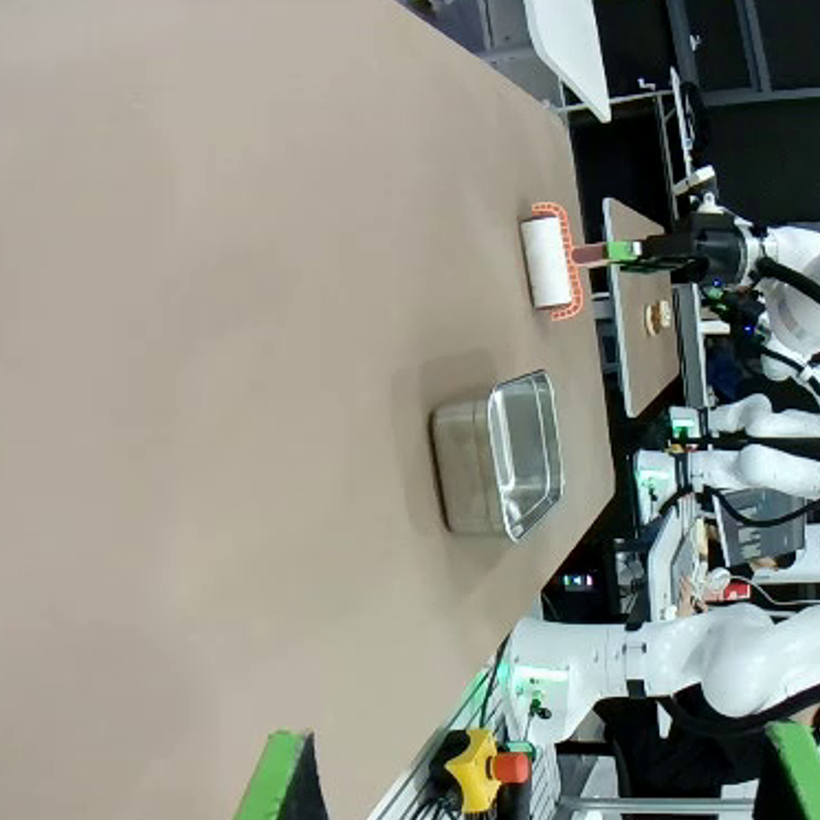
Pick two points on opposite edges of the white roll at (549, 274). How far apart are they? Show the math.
True span ≈ 10.4 cm
Endpoints: (539, 219), (555, 306)
Apparent span = √((555 - 539)² + (306 - 219)²) = 88 px
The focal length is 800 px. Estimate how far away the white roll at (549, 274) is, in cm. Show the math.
Distance = focal length · true span / apparent span = 800 · 10.4 / 88 = 94.5 cm
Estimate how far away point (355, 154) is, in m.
0.516
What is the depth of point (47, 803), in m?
0.259
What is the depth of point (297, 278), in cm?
45.1
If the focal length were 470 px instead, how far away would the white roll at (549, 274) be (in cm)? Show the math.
Distance = focal length · true span / apparent span = 470 · 10.4 / 88 = 55.5 cm
